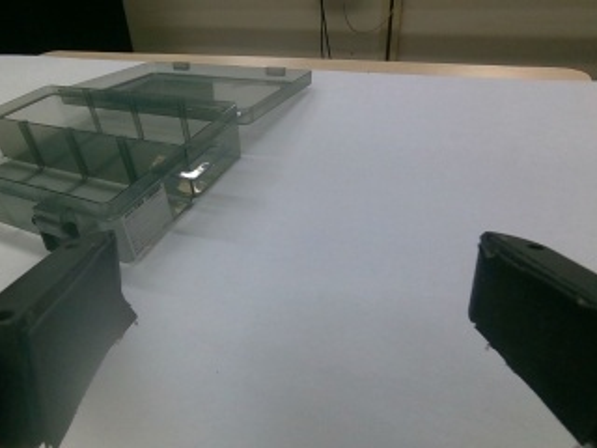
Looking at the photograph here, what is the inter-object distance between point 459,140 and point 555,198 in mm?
80

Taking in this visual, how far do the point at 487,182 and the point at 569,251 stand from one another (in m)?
0.065

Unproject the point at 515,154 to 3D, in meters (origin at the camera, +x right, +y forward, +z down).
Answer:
(0.143, 0.283, -0.047)

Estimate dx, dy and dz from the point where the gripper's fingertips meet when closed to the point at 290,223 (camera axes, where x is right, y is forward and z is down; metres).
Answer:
(-0.004, 0.123, -0.007)

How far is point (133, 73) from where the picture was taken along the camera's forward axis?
1.493 feet

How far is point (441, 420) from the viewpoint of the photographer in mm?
145

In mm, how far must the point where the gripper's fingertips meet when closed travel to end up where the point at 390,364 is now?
79

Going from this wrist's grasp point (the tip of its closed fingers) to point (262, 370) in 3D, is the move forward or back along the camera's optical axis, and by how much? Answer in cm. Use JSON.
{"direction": "forward", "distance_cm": 5.0}

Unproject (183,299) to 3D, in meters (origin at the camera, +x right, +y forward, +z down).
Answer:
(-0.056, 0.192, 0.037)

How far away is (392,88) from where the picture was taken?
386mm

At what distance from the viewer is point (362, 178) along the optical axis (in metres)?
0.268

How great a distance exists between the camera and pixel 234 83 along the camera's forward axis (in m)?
0.418

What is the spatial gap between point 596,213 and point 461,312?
0.109 meters

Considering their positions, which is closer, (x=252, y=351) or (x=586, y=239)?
(x=252, y=351)

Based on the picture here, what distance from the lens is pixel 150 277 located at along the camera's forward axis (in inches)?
8.08

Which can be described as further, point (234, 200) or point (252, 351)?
point (234, 200)

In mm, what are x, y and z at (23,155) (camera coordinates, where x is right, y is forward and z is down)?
(-219, 301, -54)

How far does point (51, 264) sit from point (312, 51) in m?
1.615

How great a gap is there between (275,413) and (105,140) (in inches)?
7.82

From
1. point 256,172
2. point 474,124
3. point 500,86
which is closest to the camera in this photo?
point 256,172

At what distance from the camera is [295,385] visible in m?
0.157

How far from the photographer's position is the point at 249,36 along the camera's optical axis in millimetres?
1558

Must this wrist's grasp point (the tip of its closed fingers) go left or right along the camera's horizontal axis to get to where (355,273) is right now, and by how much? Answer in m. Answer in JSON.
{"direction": "right", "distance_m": 0.029}

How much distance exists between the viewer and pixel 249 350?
170mm

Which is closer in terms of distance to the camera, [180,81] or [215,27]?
[180,81]

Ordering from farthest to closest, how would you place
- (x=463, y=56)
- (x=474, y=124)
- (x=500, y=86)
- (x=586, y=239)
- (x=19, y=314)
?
1. (x=463, y=56)
2. (x=500, y=86)
3. (x=474, y=124)
4. (x=586, y=239)
5. (x=19, y=314)
